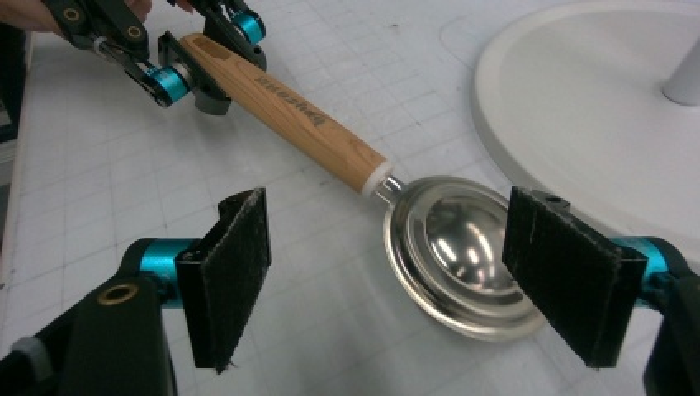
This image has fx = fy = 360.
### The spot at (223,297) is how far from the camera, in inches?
2.8 inches or so.

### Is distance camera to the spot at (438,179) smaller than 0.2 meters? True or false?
true

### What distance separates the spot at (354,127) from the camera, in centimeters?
20.5 centimeters, roughly.

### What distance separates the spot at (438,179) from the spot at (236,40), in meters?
Somewhere around 0.119 meters.

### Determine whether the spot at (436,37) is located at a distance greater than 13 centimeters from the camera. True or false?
true

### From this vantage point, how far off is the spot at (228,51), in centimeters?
I'd estimate 17.3 centimeters.

